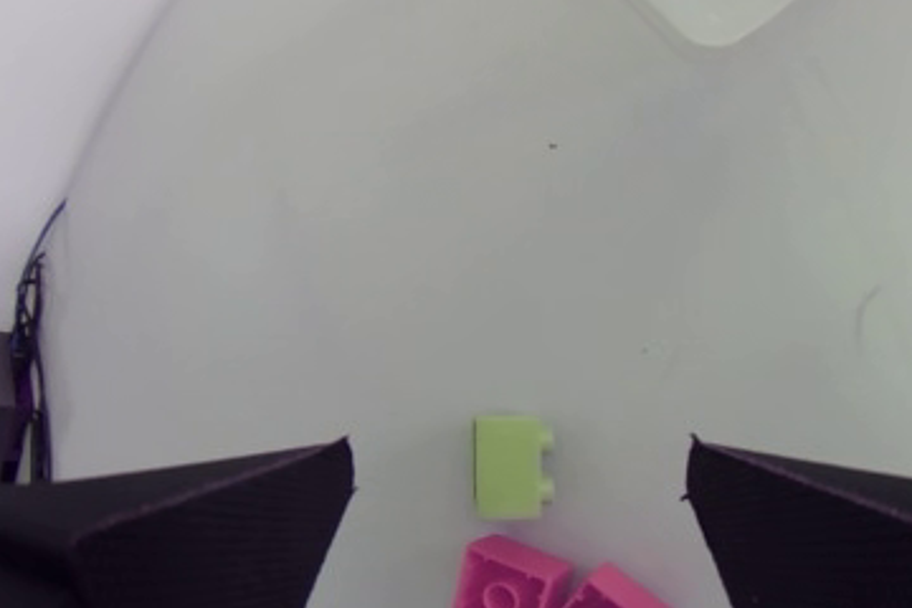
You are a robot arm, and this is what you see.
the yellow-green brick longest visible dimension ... 1.2 inches
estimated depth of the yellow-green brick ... 6.5 inches
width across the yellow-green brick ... 0.8 inches
